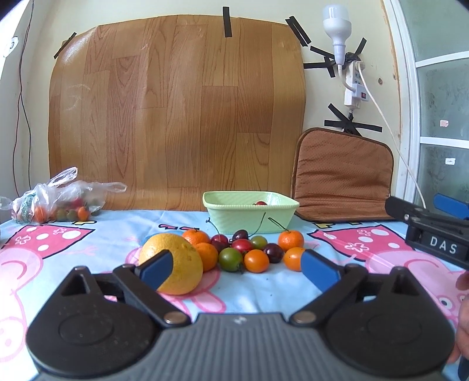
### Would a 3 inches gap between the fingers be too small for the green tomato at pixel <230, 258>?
nope

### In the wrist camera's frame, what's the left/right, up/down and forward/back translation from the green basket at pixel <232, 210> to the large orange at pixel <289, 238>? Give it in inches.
3.3 inches to the right, 1.5 inches down and 2.1 inches back

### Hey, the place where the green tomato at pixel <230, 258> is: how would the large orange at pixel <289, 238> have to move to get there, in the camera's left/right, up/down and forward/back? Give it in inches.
3.2 inches to the left, 0.6 inches down and 2.0 inches back

